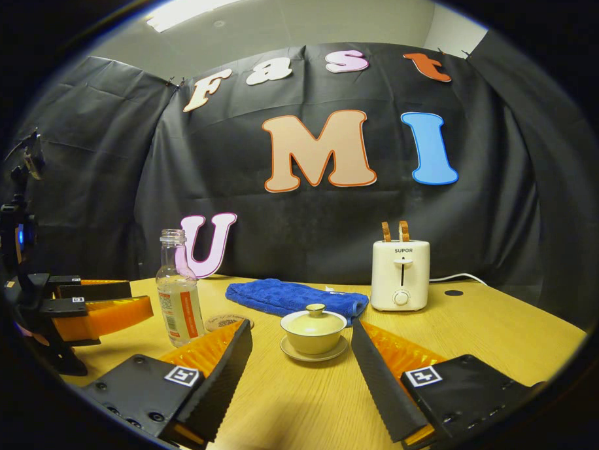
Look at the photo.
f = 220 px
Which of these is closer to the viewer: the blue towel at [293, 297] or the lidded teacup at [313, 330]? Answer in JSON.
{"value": "lidded teacup"}
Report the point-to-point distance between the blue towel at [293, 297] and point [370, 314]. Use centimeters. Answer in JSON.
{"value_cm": 19.2}
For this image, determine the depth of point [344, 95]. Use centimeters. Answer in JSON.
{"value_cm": 71.3}
